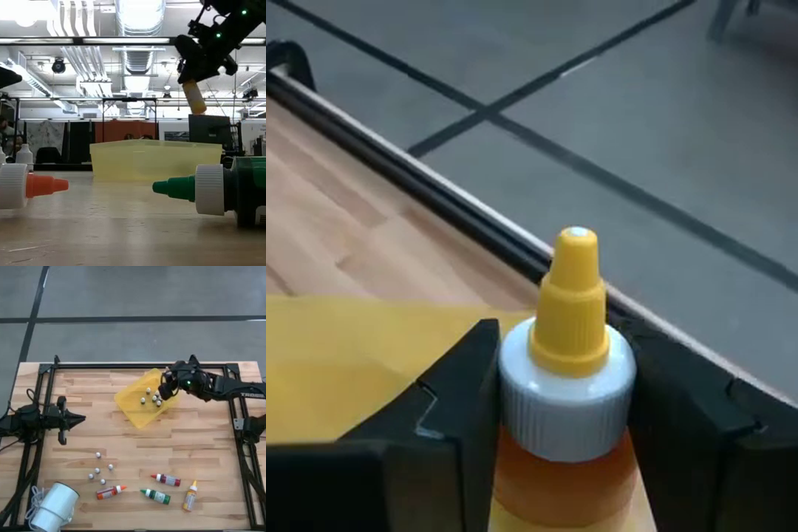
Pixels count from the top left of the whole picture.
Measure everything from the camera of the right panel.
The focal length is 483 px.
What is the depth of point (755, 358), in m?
1.38
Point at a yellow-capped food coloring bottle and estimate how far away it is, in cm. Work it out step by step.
Pixel: (571, 317)
Endpoints: (501, 377), (635, 377)
Size in pixels = 635 − 501 = 134 px
Physical size ≈ 2.5 cm
Depth = focal length × physical size ÷ size in pixels = 483 × 2.5 ÷ 134 = 9.0 cm
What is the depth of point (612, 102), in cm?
220.8
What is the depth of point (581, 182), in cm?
183.5
